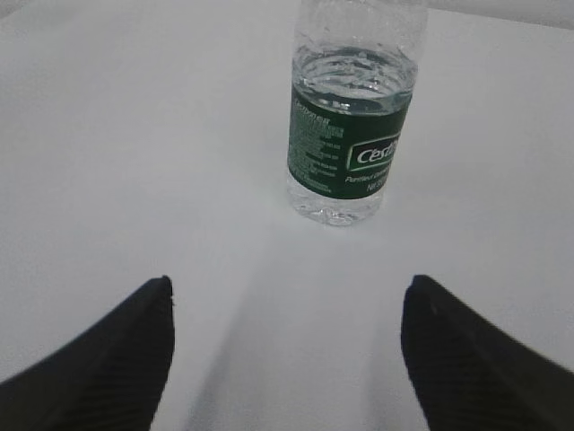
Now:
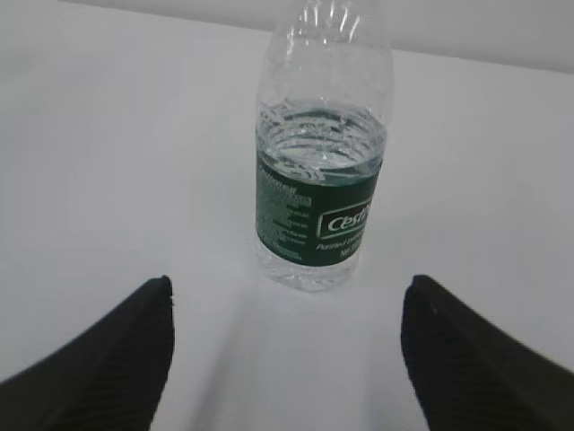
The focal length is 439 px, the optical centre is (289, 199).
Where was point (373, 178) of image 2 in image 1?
[402, 112]
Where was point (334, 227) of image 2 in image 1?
[362, 159]
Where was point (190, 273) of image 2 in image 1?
[226, 206]
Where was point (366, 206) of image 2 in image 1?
[394, 141]
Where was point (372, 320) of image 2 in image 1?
[394, 251]
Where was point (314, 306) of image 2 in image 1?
[340, 238]
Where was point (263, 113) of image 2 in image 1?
[300, 47]
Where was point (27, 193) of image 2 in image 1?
[74, 133]
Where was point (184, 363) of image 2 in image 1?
[222, 279]
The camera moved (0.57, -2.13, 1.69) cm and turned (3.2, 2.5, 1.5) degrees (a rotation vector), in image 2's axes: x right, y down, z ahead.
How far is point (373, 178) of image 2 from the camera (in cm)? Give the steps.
Same point in image 1: (402, 112)
Lens distortion: small
Corrected for the turn = (402, 112) rotated by (-3.2, -2.5, -1.5) degrees = (379, 135)
Disparity in y = 135 - 178 = -43 px
Pixels from centre = 135 - 199 = -64 px
Depth = (focal length · move down - pixels from centre · move ahead) / disparity = (439 · (-2.13) - (-64) · 1.69) / (-43) = (-935.07 - (-108.16)) / (-43) = -826.91 / (-43) = 19.2 cm
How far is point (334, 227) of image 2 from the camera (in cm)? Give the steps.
Same point in image 1: (362, 159)
Lens distortion: small
Corrected for the turn = (362, 159) rotated by (-3.2, -2.5, -1.5) degrees = (341, 182)
Disparity in y = 182 - 227 = -45 px
Pixels from centre = 182 - 199 = -17 px
Depth = (focal length · move down - pixels from centre · move ahead) / disparity = (439 · (-2.13) - (-17) · 1.69) / (-45) = (-935.07 - (-28.73)) / (-45) = -906.34 / (-45) = 20.1 cm
